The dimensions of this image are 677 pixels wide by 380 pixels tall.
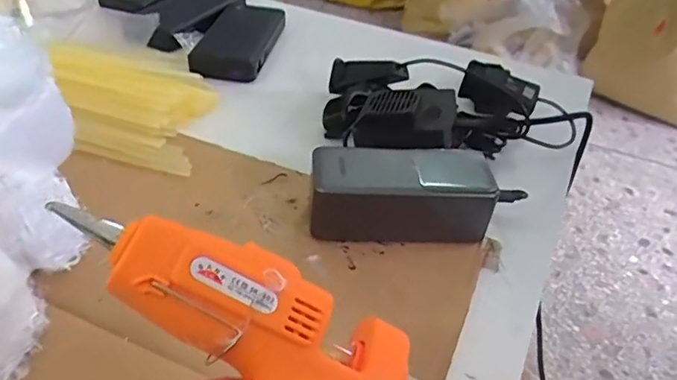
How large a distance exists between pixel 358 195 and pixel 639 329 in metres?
1.256

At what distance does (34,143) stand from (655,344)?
4.613 feet

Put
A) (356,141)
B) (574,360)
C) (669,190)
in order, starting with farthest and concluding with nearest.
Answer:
1. (669,190)
2. (574,360)
3. (356,141)

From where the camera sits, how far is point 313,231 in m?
0.389

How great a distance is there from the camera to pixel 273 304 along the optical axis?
0.182 meters

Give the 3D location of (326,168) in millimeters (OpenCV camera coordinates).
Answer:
(-9, -15, 376)

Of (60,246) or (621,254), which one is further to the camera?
(621,254)

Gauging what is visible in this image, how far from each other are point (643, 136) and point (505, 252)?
2010mm

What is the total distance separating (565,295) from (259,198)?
3.954 feet

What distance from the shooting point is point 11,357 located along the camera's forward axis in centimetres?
29.6

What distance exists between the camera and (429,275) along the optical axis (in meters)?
0.373

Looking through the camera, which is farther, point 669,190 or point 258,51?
point 669,190

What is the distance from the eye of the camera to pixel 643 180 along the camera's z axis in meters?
1.868

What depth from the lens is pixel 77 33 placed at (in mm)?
623

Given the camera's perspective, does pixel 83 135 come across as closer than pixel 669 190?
Yes

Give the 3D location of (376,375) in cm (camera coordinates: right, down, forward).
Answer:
(1.4, 6.7, 19.5)

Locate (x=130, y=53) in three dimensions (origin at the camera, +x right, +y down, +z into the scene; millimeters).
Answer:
(-233, -153, 603)

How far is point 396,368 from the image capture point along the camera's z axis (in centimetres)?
20.2

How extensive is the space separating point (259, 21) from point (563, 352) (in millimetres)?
1056

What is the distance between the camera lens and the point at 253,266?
18.5 centimetres

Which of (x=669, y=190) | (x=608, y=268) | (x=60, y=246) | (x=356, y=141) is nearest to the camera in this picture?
(x=60, y=246)

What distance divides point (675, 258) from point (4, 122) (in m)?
1.717

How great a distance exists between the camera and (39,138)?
359 mm
